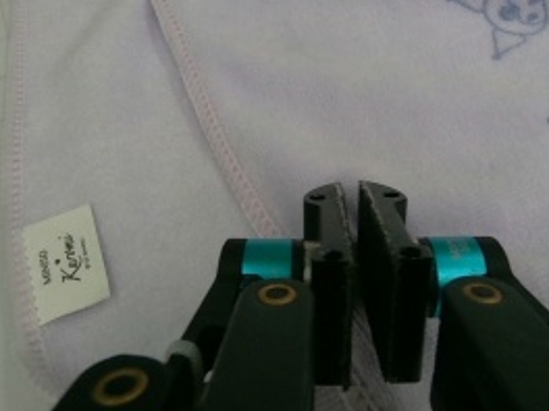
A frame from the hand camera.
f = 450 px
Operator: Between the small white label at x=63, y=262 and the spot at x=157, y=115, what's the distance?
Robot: The distance is about 0.051 meters.
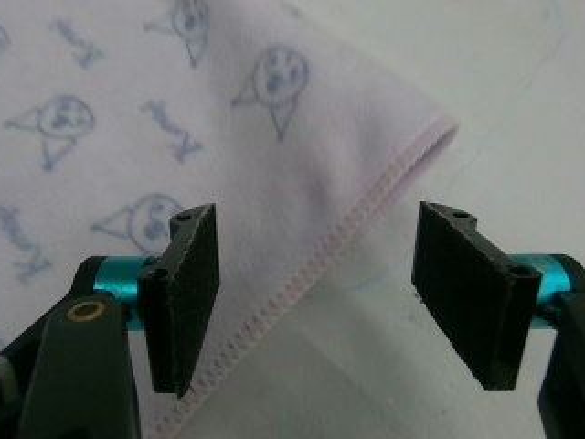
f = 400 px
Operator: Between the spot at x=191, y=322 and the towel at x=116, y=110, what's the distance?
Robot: The distance is about 0.098 meters.
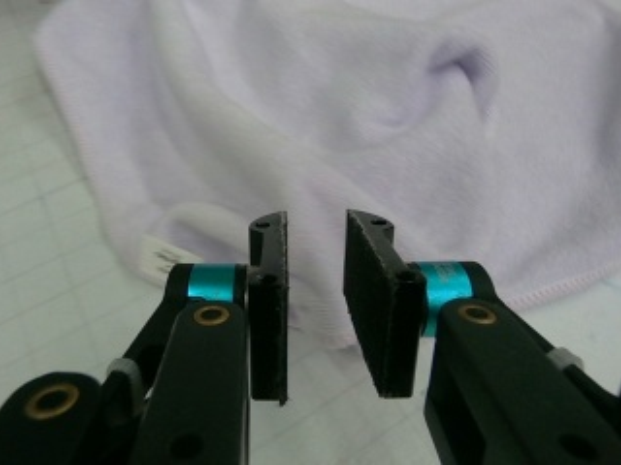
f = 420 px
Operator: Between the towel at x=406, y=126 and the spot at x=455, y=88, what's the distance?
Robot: The distance is about 0.035 meters.
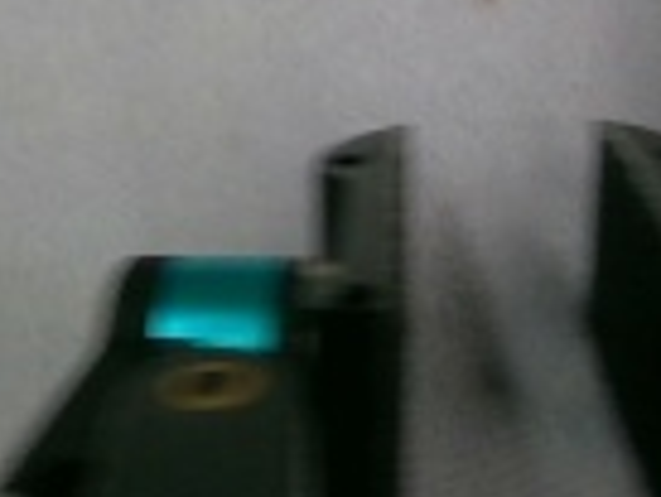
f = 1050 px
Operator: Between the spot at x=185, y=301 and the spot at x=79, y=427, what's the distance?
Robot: The distance is about 0.013 meters.
